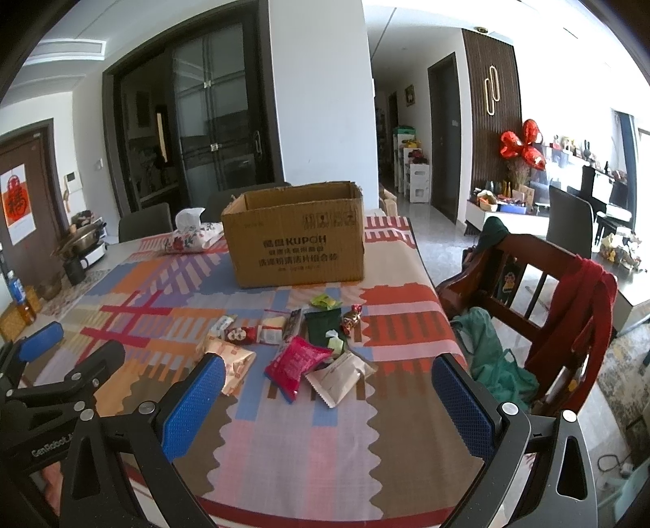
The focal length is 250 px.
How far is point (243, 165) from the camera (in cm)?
152.7
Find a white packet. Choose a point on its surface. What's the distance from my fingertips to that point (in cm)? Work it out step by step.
Where the fingertips would meet: at (330, 348), depth ≈ 12.9 cm
White packet: at (339, 379), depth ≈ 24.9 cm
Ahead = object depth − fingertip depth = 24.9 − 12.9 = 12.0 cm
Right of the fingertips ≈ 1.0 cm
Down from the fingertips ≈ 6.9 cm
Straight-line distance = √(ahead² + right² + down²) = √(12.0² + 1.0² + 6.9²) = 13.9 cm
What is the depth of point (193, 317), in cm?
38.2
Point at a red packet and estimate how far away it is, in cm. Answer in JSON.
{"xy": [296, 365], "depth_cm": 25.5}
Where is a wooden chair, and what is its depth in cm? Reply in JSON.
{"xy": [534, 253], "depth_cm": 40.3}
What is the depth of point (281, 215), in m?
0.368
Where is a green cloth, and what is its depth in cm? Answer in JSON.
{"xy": [492, 358], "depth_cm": 40.6}
